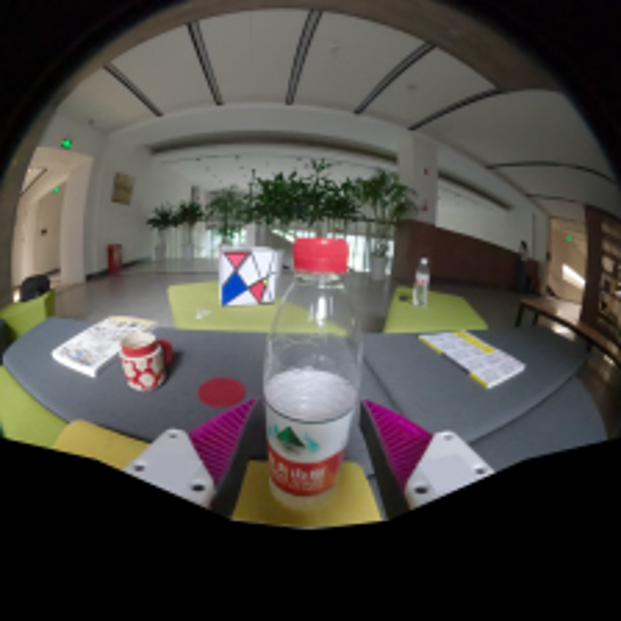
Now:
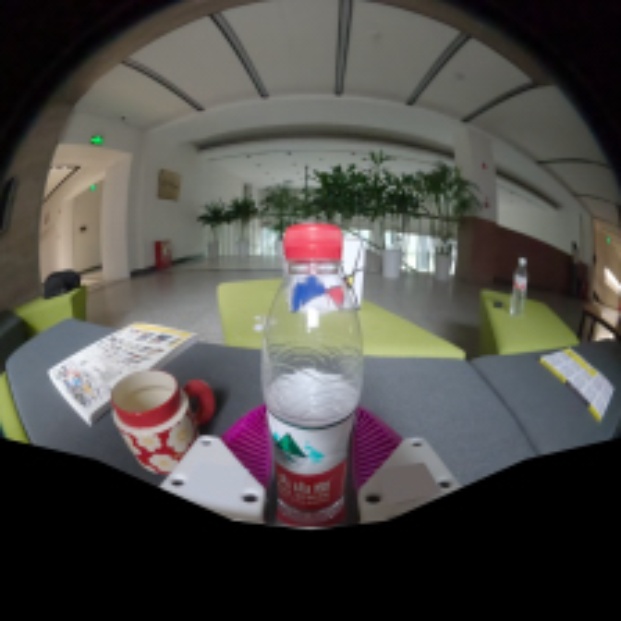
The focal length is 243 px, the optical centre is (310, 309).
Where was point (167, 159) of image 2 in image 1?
[124, 162]
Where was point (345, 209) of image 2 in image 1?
[283, 214]
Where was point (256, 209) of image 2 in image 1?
[202, 212]
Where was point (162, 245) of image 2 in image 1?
[114, 248]
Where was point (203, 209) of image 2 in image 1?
[153, 212]
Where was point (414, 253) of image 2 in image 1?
[350, 254]
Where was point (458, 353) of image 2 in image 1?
[341, 331]
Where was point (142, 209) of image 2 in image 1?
[98, 213]
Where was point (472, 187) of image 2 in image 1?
[409, 192]
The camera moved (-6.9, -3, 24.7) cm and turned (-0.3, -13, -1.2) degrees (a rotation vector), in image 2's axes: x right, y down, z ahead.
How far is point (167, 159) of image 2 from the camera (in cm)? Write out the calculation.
In image 1: (124, 162)
Lens distortion: too large to triangulate
Estimated depth ≈ 378.3 cm
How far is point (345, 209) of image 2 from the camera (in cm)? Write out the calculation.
In image 1: (283, 214)
Lens distortion: too large to triangulate
Estimated depth ≈ 320.7 cm
